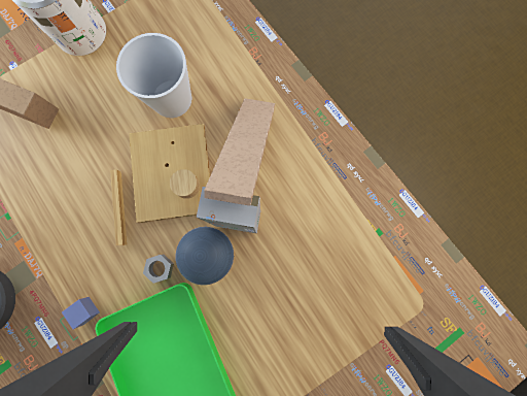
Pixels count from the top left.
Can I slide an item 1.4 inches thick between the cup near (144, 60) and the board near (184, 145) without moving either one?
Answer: nope
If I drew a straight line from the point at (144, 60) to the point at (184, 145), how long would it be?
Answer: roughly 4.6 inches
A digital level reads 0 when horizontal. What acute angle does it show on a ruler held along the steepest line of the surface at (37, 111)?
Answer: roughly 90°
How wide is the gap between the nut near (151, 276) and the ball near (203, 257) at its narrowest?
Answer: roughly 0.6 inches
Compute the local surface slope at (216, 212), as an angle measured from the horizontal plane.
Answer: roughly 0°
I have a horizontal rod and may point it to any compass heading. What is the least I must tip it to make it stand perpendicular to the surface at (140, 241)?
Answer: roughly 90°
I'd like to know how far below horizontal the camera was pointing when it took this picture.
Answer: roughly 82°
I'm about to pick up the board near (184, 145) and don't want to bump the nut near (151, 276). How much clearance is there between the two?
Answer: roughly 1.8 inches
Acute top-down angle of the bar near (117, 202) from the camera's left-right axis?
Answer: roughly 82°
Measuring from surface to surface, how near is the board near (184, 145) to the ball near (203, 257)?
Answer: roughly 1.0 inches
